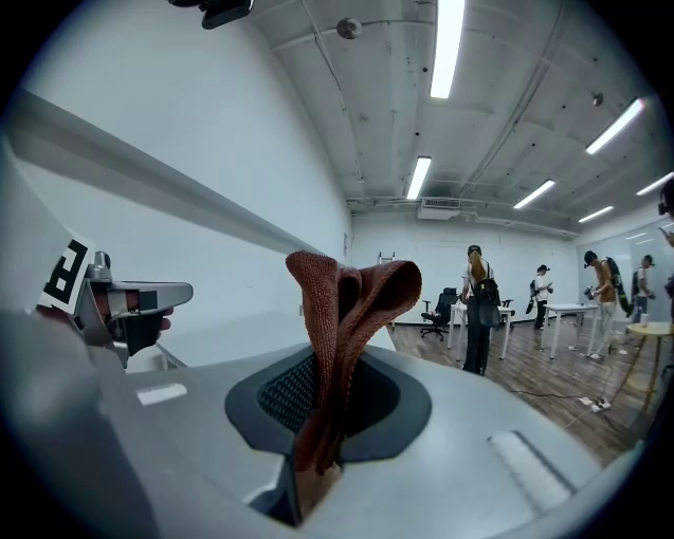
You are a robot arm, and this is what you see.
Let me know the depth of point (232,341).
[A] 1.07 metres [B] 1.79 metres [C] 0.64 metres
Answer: [C] 0.64 metres
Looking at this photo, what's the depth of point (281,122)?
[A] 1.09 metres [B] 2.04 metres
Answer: [A] 1.09 metres
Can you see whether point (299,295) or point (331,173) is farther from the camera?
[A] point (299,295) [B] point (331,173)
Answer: [B] point (331,173)
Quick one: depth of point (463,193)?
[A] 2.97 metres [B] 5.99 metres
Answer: [A] 2.97 metres
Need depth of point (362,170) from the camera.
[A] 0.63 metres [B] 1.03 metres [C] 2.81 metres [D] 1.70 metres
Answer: [C] 2.81 metres
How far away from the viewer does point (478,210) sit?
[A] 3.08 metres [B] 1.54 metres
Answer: [A] 3.08 metres
